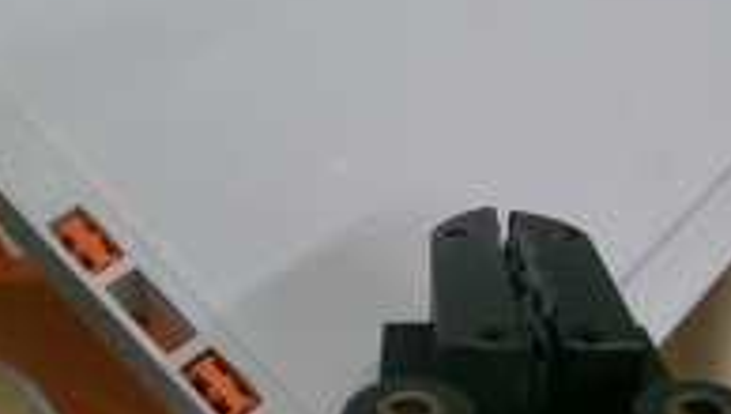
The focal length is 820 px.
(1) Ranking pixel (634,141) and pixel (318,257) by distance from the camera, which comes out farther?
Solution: pixel (634,141)
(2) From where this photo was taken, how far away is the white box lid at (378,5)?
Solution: roughly 0.141 m
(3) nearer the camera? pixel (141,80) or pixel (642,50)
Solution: pixel (141,80)
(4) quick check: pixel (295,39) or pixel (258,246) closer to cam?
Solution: pixel (258,246)
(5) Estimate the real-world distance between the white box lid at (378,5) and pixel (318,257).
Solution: roughly 0.054 m
